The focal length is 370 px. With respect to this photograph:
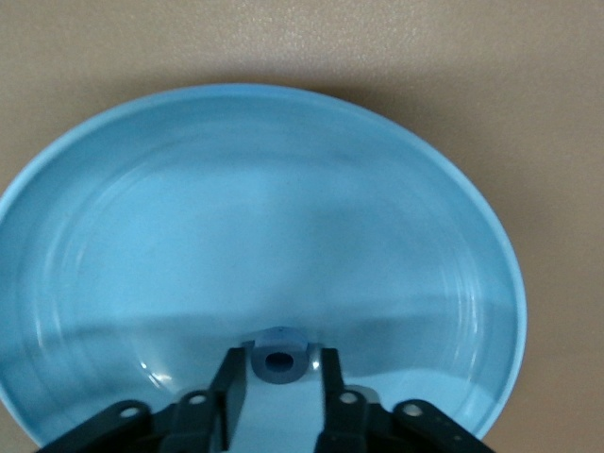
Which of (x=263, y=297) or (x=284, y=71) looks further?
(x=263, y=297)

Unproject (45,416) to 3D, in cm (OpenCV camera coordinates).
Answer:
(-10.5, 7.5, 14.7)

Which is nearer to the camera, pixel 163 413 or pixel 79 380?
pixel 163 413

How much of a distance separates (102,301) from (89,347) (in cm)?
2.3

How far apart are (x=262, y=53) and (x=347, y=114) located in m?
0.039

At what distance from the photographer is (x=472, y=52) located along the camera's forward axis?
0.120 metres

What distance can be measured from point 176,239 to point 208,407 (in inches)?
2.38

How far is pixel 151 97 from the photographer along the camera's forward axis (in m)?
0.100

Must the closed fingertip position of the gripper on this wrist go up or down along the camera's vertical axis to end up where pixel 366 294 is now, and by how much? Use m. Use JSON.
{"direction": "up", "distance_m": 0.036}

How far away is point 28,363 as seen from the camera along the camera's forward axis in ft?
0.461

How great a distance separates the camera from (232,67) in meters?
0.120

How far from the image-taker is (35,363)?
0.466ft

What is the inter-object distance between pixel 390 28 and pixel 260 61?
4.3cm

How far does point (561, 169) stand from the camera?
0.135 meters

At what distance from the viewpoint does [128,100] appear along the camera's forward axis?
0.124m

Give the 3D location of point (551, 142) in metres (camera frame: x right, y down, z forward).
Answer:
(0.089, -0.032, 0.131)

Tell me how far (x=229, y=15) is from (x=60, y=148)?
0.065m

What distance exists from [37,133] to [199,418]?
111 millimetres

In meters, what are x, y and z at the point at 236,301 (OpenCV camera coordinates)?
(-0.028, 0.029, 0.149)

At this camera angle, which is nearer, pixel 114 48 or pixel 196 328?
pixel 114 48

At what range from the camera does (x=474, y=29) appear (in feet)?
0.385

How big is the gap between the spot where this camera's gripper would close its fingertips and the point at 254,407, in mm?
24

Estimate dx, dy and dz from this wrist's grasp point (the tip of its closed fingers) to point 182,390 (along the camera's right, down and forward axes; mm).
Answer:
(-45, 10, 1)

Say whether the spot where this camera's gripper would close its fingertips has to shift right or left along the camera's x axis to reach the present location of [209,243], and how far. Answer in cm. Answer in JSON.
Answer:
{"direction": "left", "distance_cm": 2.6}

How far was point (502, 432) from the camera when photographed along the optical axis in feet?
0.612
